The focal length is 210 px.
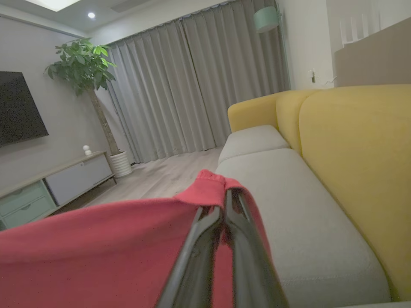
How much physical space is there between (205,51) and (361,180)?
3280mm

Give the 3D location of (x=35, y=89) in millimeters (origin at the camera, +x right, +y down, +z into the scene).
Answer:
(-1956, -746, 2585)

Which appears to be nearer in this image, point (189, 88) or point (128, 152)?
point (189, 88)

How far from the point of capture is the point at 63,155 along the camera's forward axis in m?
2.730

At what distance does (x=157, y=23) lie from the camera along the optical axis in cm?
334.2

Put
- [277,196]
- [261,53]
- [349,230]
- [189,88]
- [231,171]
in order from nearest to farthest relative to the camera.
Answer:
[349,230]
[277,196]
[231,171]
[261,53]
[189,88]

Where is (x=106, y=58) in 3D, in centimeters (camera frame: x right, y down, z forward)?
(-145.7, -140.8, 331.8)

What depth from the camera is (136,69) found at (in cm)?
364.8

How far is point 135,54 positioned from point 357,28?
10.492 ft

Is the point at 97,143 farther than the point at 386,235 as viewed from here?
Yes

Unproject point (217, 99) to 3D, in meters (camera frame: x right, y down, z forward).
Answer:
(0.203, -0.882, 3.501)

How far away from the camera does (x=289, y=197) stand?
0.750 m

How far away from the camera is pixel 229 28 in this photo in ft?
10.534

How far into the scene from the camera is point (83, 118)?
3.154 metres

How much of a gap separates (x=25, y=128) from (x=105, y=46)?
1.938 meters

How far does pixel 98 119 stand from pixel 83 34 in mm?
1341

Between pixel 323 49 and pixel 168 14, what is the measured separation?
102.20 inches

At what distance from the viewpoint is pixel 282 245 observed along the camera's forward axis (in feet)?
1.750

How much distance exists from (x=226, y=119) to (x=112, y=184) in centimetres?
203.4

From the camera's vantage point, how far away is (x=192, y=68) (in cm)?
345.5

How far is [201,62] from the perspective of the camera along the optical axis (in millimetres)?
3405

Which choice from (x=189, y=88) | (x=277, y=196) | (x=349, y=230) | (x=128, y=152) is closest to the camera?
(x=349, y=230)

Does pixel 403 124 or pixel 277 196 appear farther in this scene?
pixel 277 196
